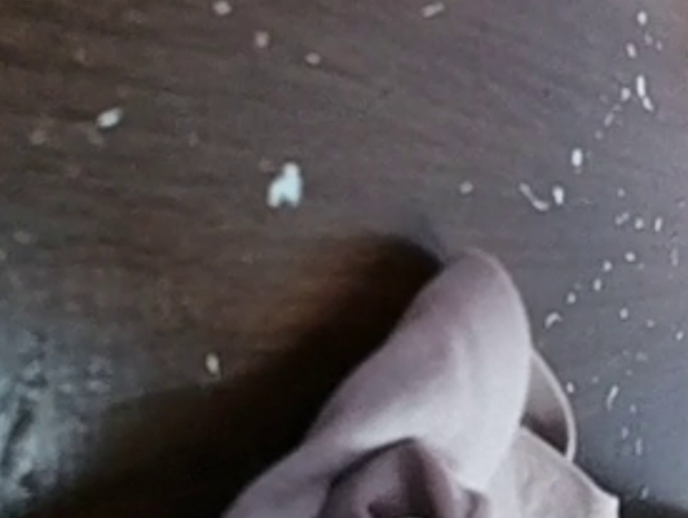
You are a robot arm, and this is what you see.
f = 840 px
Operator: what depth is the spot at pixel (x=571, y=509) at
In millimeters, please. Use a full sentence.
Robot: In this image, the depth of the spot at pixel (x=571, y=509) is roughly 116 millimetres.
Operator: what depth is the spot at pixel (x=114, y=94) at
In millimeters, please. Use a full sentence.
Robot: In this image, the depth of the spot at pixel (x=114, y=94) is roughly 67 millimetres.
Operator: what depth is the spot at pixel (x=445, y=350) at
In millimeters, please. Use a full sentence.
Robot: In this image, the depth of the spot at pixel (x=445, y=350) is roughly 97 millimetres.
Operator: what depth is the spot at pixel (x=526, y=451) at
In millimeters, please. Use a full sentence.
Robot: In this image, the depth of the spot at pixel (x=526, y=451) is roughly 110 millimetres.
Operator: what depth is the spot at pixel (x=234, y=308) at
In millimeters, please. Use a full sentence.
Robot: In this image, the depth of the spot at pixel (x=234, y=308) is roughly 84 millimetres.
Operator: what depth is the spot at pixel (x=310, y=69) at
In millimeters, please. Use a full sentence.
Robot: In this image, the depth of the spot at pixel (x=310, y=69) is roughly 87 millimetres.
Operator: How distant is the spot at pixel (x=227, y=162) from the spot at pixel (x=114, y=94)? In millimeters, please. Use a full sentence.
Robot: From the spot at pixel (x=114, y=94) to the spot at pixel (x=227, y=162) it is 15 millimetres.
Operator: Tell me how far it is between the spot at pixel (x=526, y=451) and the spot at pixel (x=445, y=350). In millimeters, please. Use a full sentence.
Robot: The real-world distance between the spot at pixel (x=526, y=451) and the spot at pixel (x=445, y=350) is approximately 24 millimetres.
